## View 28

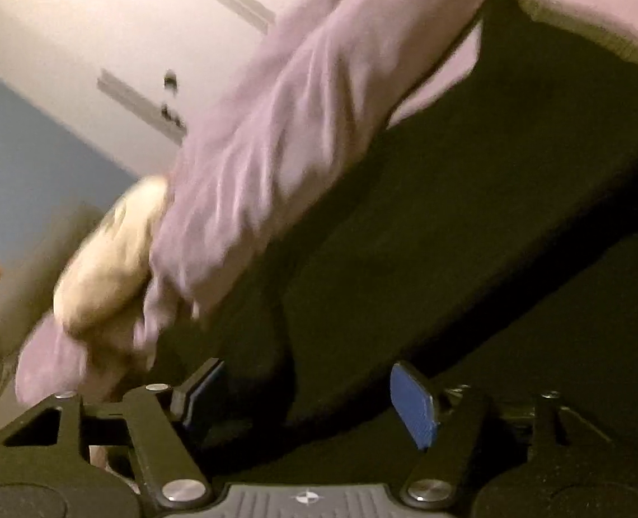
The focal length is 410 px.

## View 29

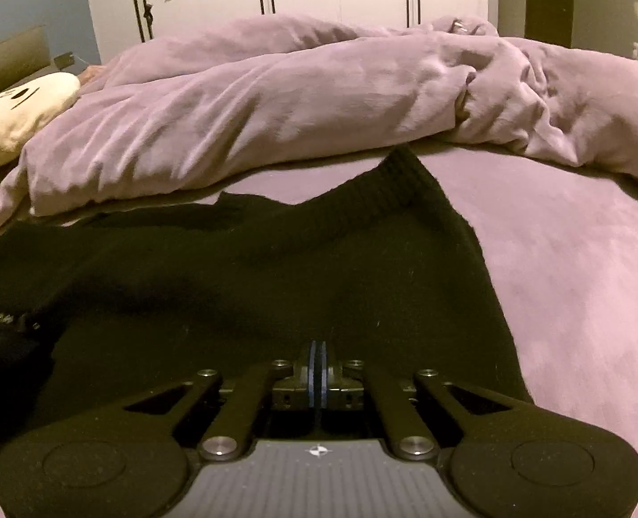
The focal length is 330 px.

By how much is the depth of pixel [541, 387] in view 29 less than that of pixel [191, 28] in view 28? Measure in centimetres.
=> 162.1cm.
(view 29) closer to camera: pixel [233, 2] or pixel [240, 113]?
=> Pixel [240, 113].
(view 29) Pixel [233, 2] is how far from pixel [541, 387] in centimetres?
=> Approximately 206.2cm.
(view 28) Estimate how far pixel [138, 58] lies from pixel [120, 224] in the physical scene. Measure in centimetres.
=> Approximately 174.0cm.
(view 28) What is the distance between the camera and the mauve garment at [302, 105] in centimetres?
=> Approximately 46.0cm.
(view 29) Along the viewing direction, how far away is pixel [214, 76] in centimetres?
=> Approximately 37.1cm.
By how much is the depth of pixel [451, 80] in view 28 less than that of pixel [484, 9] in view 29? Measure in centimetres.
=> 89.6cm.
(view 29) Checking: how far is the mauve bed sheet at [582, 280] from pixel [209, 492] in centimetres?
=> Approximately 28.7cm.
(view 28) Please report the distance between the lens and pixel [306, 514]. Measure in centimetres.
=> Approximately 5.2cm.
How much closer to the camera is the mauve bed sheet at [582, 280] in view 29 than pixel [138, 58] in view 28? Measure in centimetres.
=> 166.2cm.
